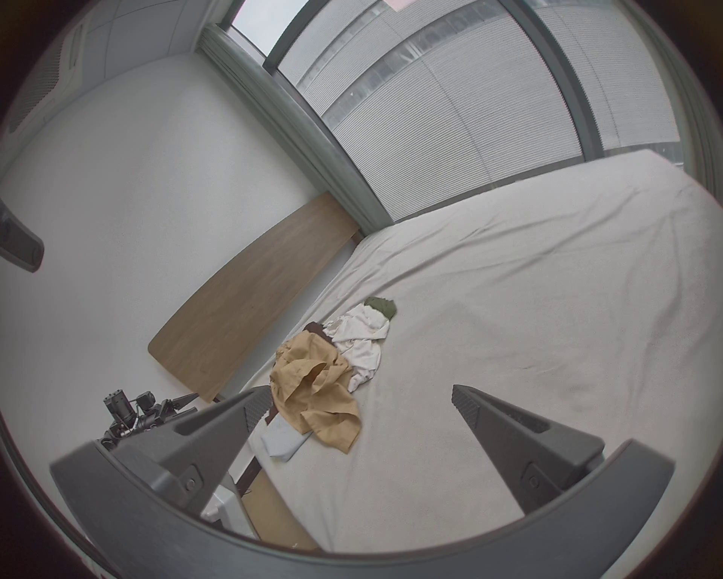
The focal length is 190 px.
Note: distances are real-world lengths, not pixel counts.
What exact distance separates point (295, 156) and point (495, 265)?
1.493 meters

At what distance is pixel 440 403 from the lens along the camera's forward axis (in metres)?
0.317

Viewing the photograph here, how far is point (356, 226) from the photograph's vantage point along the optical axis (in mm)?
1493

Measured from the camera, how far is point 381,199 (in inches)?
53.36

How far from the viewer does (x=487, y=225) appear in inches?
25.04

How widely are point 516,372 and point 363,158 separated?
56.36 inches

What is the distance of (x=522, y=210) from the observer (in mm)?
558

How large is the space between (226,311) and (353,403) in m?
0.782

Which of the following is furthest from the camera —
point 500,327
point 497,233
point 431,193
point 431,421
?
point 431,193

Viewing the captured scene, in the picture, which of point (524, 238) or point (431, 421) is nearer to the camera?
point (431, 421)

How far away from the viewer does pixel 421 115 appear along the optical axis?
2.797 feet

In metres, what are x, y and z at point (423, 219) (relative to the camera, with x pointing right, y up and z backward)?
(0.370, 0.418, -1.086)

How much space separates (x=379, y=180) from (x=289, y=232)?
2.345 ft

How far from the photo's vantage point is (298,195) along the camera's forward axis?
129.3 centimetres

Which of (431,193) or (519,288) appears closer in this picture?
(519,288)

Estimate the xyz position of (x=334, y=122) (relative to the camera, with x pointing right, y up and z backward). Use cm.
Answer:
(-17.9, 116.3, -108.8)

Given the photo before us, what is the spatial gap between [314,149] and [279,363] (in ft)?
4.267

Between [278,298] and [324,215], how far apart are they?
0.679 meters

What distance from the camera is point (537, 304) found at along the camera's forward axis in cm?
31.8

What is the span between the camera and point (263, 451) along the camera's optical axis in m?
0.448

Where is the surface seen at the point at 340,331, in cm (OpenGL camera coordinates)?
(-6.5, -13.6, -63.2)

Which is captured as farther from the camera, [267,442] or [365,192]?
[365,192]

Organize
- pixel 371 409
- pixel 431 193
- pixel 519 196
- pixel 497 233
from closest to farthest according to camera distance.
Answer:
1. pixel 371 409
2. pixel 497 233
3. pixel 519 196
4. pixel 431 193
